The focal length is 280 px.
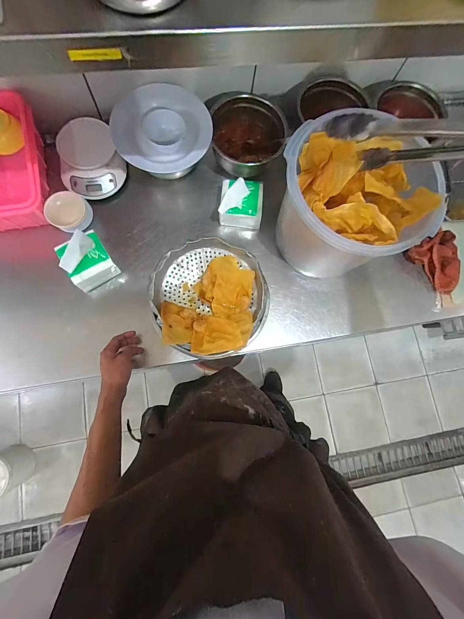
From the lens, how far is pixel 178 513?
22.8cm

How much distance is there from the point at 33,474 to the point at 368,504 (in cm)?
163.3

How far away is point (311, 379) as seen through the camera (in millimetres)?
1520

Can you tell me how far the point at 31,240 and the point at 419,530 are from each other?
2008mm

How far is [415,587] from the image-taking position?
0.20 metres

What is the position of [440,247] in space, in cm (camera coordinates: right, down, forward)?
(51.0, -15.3, 69.5)

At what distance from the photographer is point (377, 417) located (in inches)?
58.20

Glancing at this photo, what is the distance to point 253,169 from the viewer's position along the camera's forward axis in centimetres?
71.9

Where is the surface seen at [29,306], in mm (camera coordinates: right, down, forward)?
(-472, -8, 661)

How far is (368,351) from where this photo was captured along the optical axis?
5.144 feet

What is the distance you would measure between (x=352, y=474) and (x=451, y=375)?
30.60 inches

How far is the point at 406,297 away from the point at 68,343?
0.85 m

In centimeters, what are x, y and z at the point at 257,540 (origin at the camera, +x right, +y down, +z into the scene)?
(1.8, 17.0, 20.9)

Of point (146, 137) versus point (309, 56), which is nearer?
point (146, 137)

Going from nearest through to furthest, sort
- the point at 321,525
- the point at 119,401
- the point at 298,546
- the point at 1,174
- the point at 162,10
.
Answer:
the point at 298,546 < the point at 321,525 < the point at 162,10 < the point at 119,401 < the point at 1,174

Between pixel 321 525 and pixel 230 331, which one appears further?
pixel 230 331

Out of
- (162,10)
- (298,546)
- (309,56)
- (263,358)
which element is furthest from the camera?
(263,358)

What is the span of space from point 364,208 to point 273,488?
0.46 metres

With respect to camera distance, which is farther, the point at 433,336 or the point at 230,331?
the point at 433,336

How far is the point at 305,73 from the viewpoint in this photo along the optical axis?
748mm

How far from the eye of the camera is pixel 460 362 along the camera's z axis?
5.236ft

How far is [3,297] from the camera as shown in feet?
2.17

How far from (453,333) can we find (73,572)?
1.71 m
